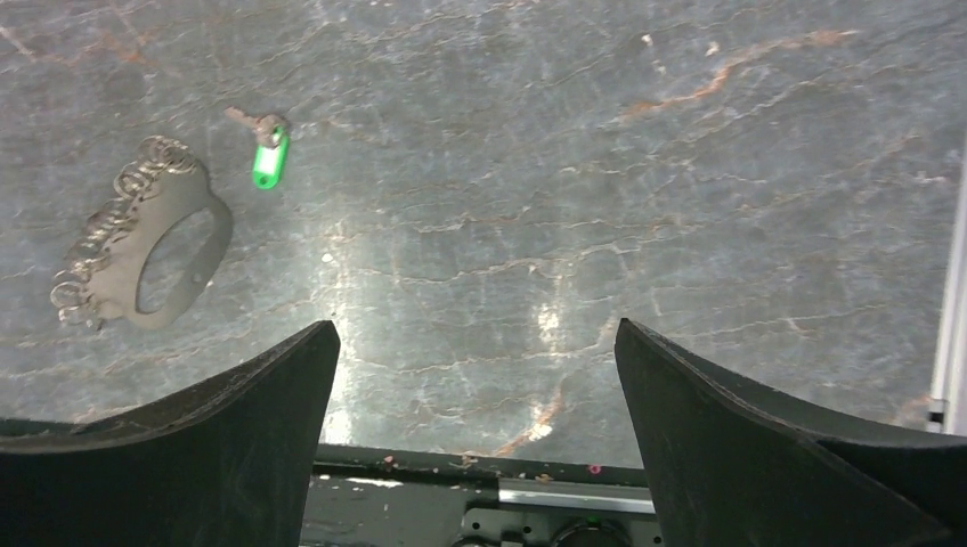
Quick one: fingertip distance to the bright green tag seen at <270, 156>, in centimetres? -> 29.4 centimetres
